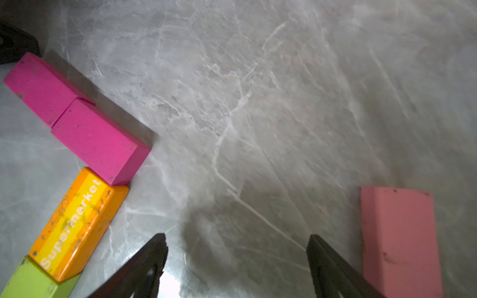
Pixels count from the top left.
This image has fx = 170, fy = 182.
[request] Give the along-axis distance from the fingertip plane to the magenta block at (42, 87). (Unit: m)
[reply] Approximately 0.063 m.
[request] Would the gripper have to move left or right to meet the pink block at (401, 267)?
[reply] Right.
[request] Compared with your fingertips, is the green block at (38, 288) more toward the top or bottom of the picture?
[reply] Bottom.
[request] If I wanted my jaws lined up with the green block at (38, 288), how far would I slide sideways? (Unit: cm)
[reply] Left by 11.6 cm.
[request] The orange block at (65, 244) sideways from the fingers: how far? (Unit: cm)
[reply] Left by 10.4 cm.
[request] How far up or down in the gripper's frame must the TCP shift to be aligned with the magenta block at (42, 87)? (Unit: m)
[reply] Up by 0.071 m.
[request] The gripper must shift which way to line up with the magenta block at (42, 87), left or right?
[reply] Left.
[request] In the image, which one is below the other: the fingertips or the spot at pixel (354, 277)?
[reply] The spot at pixel (354, 277).
